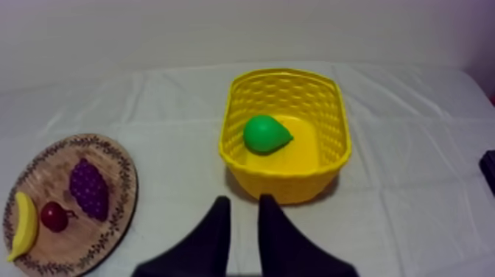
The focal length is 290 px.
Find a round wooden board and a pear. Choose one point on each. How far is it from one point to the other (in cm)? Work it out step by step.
Round wooden board: pixel (69, 251), depth: about 35.8 cm
Pear: pixel (267, 135), depth: about 45.8 cm
Difference across the image: about 36.2 cm
Depth difference = 45.8 - 35.8 = 10.0 cm
Distance = sqrt(difference across the image^2 + depth difference^2) = sqrt(36.2^2 + 10.0^2) = 37.6 cm
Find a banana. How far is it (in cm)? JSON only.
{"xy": [26, 230], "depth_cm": 34.6}
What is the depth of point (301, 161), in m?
0.48
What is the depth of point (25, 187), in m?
0.43
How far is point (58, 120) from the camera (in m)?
0.56
